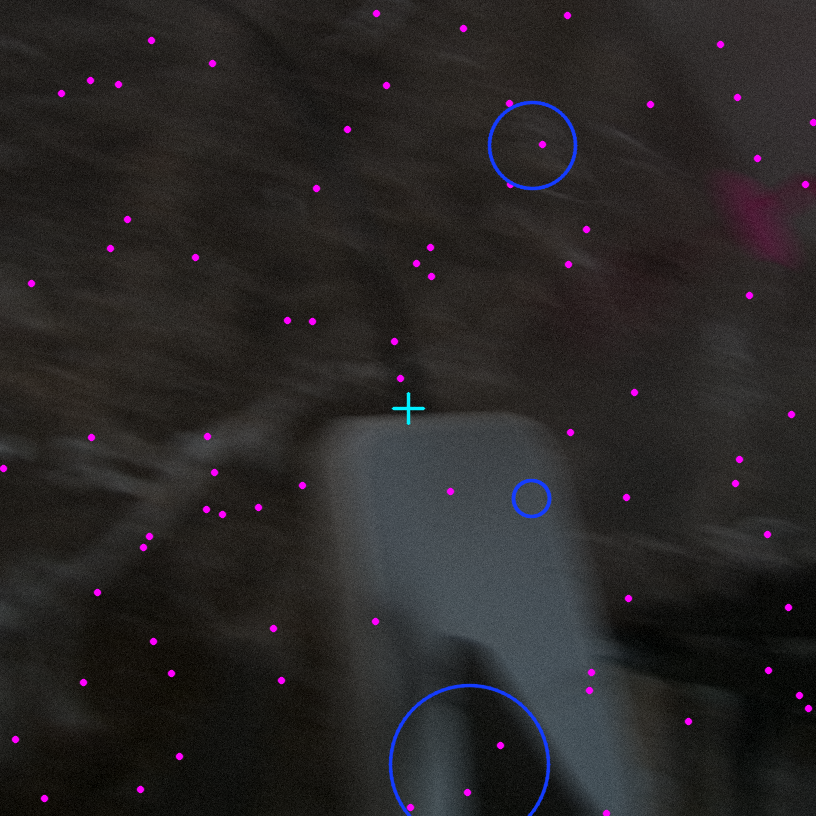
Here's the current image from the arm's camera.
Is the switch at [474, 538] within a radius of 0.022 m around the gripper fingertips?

no

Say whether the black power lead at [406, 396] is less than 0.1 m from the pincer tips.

yes

